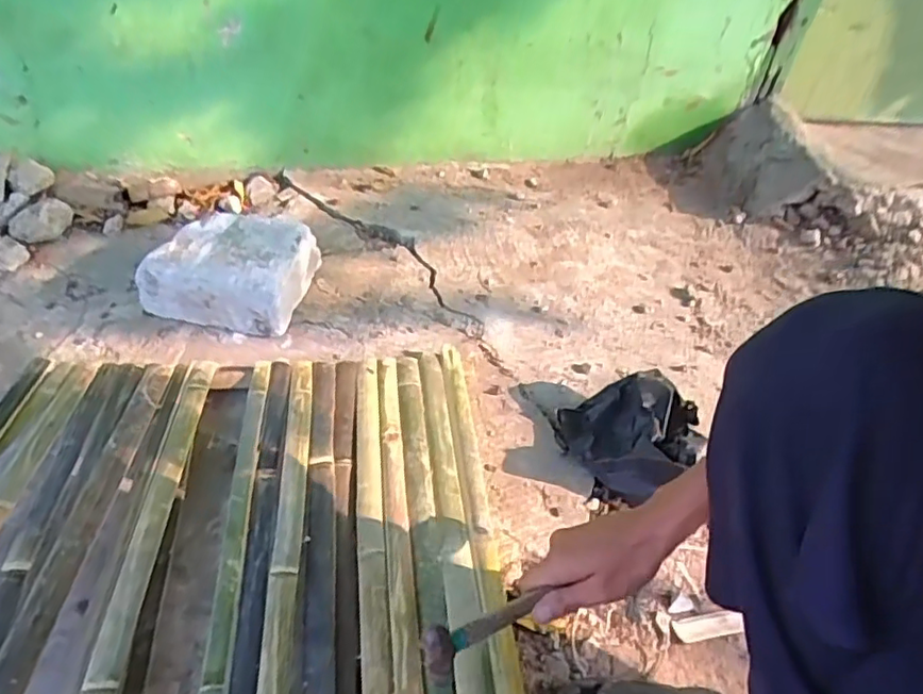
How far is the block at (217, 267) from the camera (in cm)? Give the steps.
Edge pixels: (134, 275), (315, 275)
True size ≈ 28.8 cm
Size in the image = 315 − 134 = 181 px
Focal length ≈ 640 px
Depth = focal length × true size / size in the image = 640 × 28.8 / 181 = 101.8 cm
